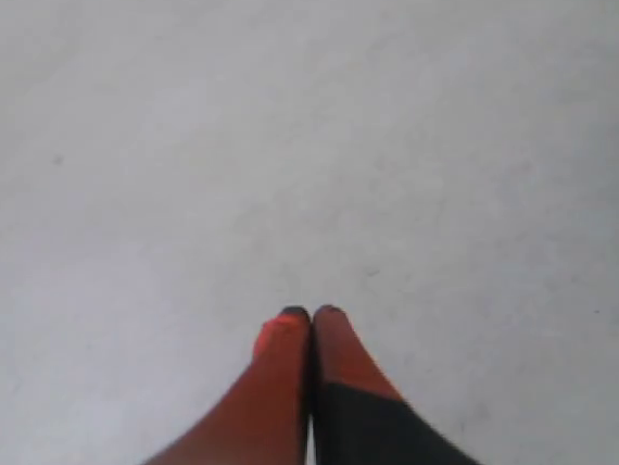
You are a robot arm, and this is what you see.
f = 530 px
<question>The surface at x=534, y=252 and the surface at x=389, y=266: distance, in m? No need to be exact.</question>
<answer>Approximately 0.08 m.</answer>
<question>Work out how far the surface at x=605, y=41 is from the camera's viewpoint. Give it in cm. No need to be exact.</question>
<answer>28 cm.</answer>
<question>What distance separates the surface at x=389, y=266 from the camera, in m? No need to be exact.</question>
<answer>Close to 0.29 m.</answer>
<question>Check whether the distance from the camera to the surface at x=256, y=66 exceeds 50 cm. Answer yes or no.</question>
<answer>No</answer>
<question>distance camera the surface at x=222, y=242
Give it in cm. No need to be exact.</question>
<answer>Somewhere near 31 cm.</answer>
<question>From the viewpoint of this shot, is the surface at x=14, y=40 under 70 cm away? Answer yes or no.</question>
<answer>Yes</answer>
